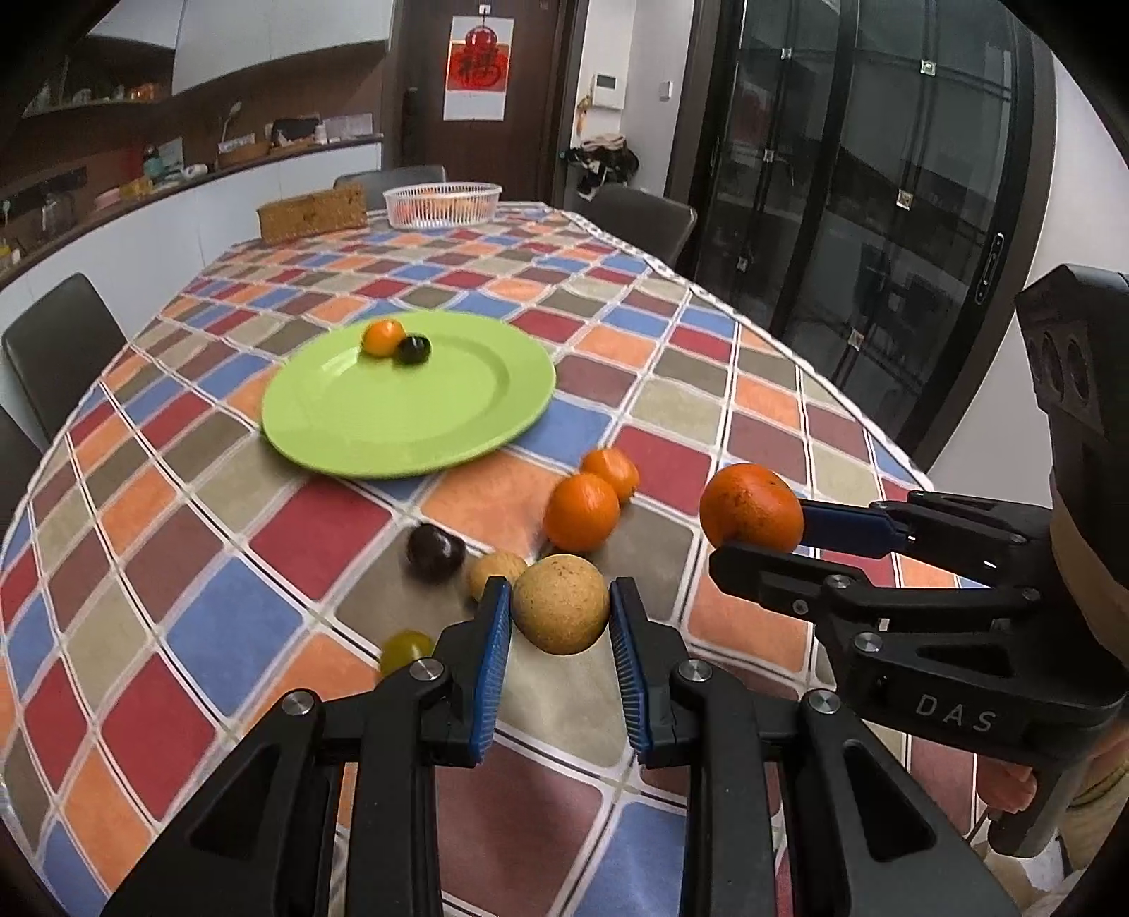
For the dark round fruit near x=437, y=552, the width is 0.027 meters.
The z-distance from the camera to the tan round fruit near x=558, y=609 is 0.107 meters.
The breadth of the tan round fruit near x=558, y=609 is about 0.025 meters.
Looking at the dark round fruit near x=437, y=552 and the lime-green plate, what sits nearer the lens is the dark round fruit.
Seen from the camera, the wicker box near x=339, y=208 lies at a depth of 0.716 meters.
